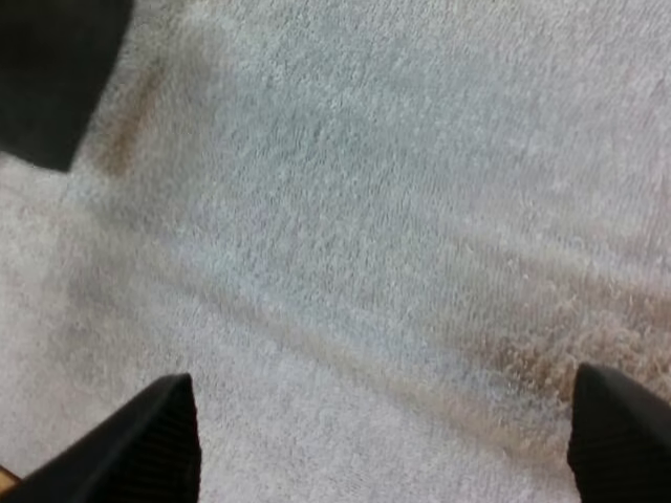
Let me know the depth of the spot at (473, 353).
about 277mm
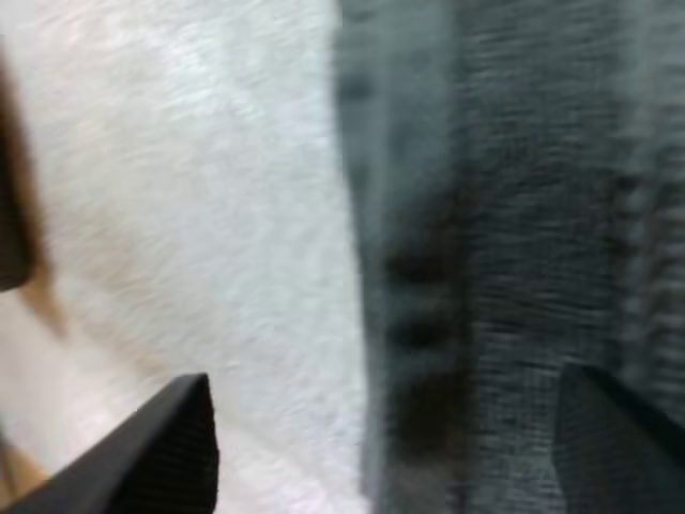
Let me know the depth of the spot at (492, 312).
about 154mm
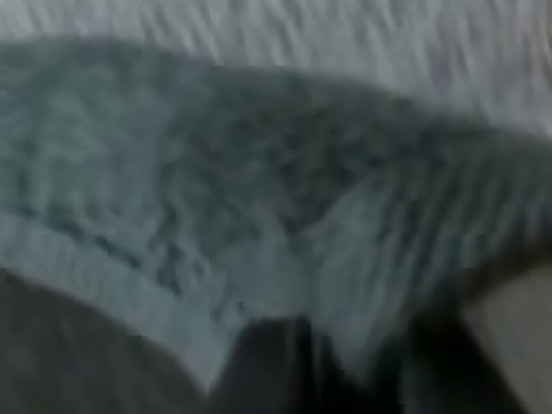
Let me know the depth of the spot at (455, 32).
about 211mm
